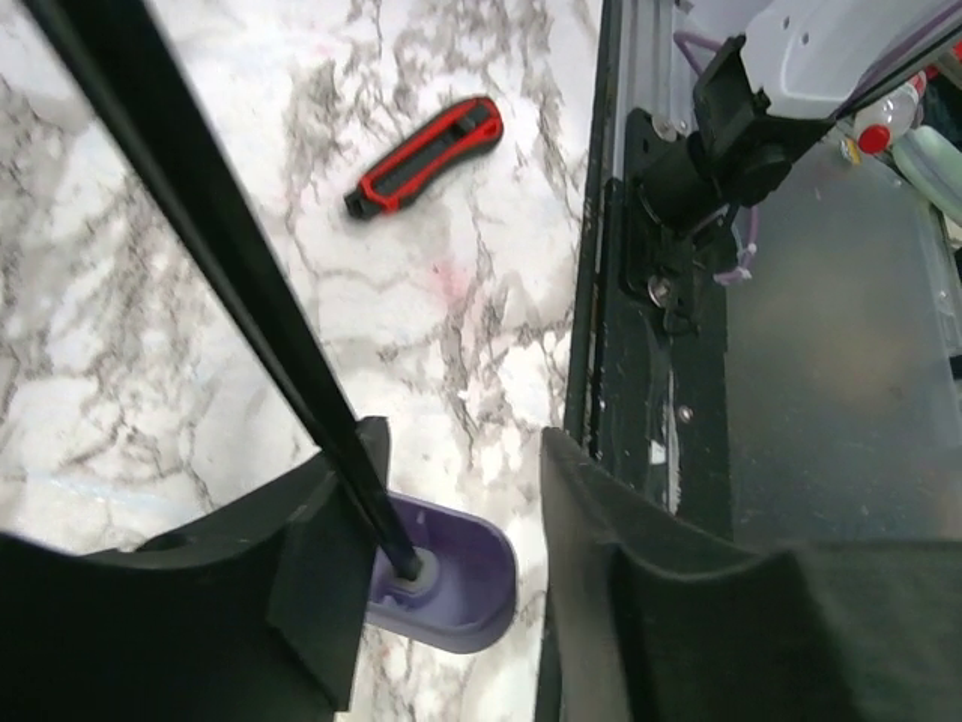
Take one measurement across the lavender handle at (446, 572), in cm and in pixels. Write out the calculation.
Real size ≈ 3.2 cm
Edges: (425, 643), (464, 513)
Apparent size = √((464 − 425)² + (643 − 513)²) = 136 px
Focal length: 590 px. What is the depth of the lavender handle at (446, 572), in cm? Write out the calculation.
Distance from the camera = focal length × real size / apparent size = 590 × 3.2 / 136 = 13.9 cm
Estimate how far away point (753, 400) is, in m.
0.48
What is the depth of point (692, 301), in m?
0.48
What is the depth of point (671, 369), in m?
0.45
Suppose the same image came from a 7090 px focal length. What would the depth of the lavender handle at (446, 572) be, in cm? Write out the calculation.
Distance from the camera = focal length × real size / apparent size = 7090 × 3.2 / 136 = 166.8 cm
